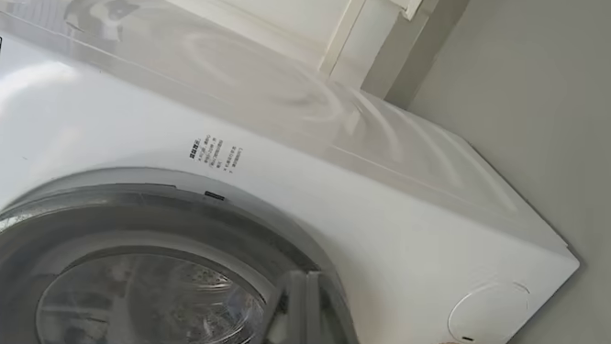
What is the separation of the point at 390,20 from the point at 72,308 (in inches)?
37.10

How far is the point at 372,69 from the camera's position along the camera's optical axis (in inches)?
45.06

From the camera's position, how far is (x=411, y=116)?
728 mm

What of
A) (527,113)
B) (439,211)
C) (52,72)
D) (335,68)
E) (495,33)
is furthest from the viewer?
(335,68)

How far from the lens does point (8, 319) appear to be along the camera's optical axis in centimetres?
46.4

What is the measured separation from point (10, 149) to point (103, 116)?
0.10 m

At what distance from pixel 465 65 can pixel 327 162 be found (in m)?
0.63

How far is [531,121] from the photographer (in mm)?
713

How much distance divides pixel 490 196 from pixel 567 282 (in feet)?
0.46

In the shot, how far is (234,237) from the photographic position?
0.40 metres

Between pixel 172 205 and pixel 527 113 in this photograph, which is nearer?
pixel 172 205

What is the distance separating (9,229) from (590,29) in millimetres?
787

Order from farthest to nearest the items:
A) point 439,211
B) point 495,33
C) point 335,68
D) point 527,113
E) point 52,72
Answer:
point 335,68 → point 495,33 → point 527,113 → point 439,211 → point 52,72

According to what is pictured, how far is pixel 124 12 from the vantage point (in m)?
0.55

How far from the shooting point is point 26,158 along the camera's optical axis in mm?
410

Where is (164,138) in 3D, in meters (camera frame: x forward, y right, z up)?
(0.408, -0.127, 0.030)

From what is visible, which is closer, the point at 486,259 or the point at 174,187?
the point at 174,187

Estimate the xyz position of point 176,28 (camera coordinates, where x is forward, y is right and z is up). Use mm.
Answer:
(585, -164, 182)

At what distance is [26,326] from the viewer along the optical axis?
1.567ft

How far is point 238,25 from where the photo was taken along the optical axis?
1.10 m

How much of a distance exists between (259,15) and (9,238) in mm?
837

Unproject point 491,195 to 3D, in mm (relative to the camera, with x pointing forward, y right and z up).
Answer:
(556, 229, -30)

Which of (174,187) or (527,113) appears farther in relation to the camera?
(527,113)
